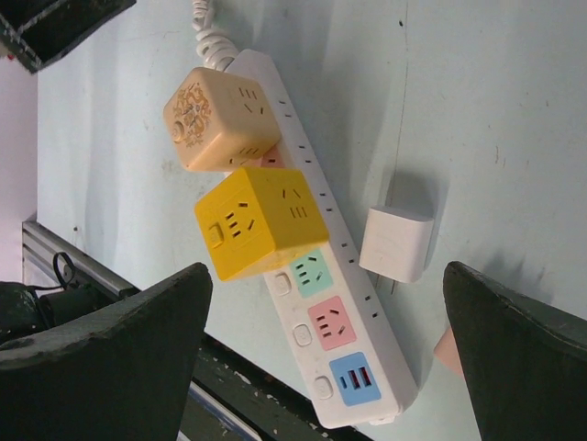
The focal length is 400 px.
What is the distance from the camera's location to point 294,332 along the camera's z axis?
12.23 inches

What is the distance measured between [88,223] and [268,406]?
39.9 centimetres

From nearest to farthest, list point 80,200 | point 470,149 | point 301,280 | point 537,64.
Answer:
point 537,64
point 470,149
point 301,280
point 80,200

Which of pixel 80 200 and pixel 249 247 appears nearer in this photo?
pixel 249 247

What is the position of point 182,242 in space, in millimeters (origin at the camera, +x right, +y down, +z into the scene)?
(-124, 24, 455)

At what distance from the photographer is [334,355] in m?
0.288

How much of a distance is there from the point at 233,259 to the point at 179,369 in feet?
0.459

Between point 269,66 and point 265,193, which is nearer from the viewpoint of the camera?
point 265,193

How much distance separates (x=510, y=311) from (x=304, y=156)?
237 mm

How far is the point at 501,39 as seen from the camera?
22.5cm

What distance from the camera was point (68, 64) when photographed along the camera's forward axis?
0.610m

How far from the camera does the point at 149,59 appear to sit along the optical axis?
0.469 m

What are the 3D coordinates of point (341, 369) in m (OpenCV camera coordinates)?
(0.035, 0.108, 0.284)

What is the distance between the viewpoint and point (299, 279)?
304mm

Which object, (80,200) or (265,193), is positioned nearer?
(265,193)

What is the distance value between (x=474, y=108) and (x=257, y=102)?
0.509ft

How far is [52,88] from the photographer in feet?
2.145

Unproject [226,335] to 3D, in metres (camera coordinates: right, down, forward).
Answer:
(-0.069, 0.120, 0.418)

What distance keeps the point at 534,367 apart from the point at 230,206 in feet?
0.680

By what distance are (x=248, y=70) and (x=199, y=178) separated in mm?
140

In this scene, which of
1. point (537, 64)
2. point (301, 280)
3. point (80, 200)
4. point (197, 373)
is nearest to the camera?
point (537, 64)

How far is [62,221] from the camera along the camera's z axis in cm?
66.8

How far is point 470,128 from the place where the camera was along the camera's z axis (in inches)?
9.48
